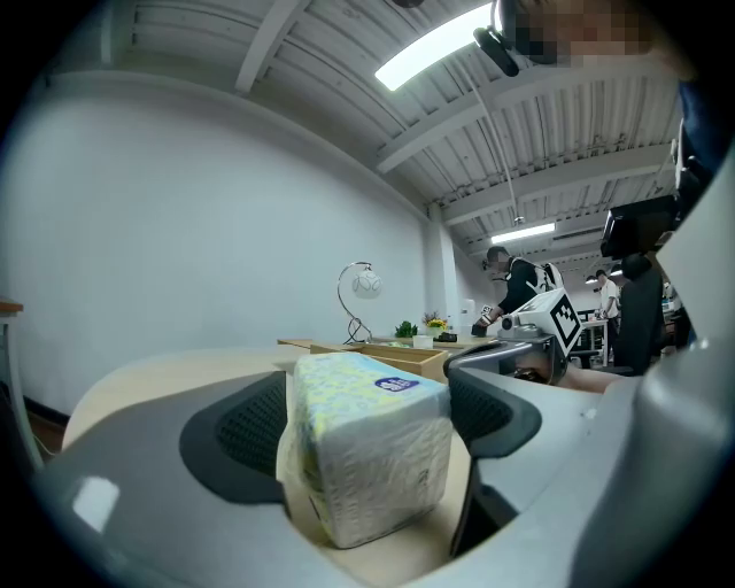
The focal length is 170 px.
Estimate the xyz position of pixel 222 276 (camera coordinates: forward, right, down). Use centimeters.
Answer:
(92.8, -96.3, -10.4)

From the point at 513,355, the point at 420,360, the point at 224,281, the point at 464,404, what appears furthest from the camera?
the point at 224,281

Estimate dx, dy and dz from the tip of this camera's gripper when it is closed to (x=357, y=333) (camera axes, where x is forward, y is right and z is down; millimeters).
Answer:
(1478, -127, 333)

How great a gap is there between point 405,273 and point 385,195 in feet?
3.571

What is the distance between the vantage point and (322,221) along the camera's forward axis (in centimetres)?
146.1

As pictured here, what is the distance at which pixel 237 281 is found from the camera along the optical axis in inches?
38.87

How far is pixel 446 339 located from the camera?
3.798 ft

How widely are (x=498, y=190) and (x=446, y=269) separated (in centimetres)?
160.6

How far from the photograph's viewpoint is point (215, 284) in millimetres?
895

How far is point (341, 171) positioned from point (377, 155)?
64.9cm

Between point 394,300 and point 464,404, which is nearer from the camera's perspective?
point 464,404

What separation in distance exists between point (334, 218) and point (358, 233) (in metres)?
0.300

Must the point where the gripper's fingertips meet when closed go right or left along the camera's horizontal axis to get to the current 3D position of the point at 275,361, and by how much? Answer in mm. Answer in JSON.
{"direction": "left", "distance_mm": 325}

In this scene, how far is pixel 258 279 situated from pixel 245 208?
54.6 cm

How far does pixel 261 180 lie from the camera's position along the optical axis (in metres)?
1.113

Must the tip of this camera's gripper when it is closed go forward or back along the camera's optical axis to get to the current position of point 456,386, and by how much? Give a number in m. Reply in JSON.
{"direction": "back", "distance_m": 0.027}

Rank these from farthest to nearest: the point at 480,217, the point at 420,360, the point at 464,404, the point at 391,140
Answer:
the point at 480,217
the point at 391,140
the point at 420,360
the point at 464,404

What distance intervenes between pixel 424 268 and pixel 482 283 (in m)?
3.156

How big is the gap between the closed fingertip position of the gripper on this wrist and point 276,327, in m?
1.232

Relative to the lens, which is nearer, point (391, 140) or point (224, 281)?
point (224, 281)

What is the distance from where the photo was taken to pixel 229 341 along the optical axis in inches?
35.94

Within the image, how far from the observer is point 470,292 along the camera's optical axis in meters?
3.745

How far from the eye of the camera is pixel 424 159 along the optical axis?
6.668 ft

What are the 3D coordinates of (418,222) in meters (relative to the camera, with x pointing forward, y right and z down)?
(2.664, 0.782, -1.141)

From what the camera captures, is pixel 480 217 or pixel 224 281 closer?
pixel 224 281

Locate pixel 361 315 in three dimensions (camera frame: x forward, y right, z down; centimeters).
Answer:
(163.9, -8.9, 22.0)

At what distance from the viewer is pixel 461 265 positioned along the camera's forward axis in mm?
3541
